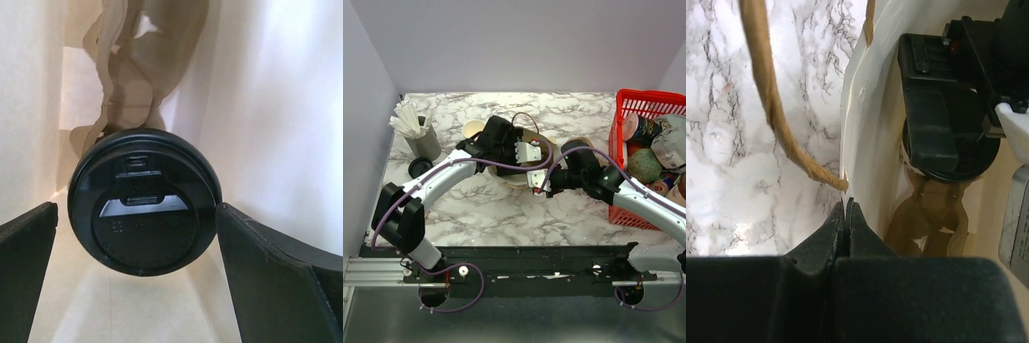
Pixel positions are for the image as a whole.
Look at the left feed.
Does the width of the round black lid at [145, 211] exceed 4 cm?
Yes.
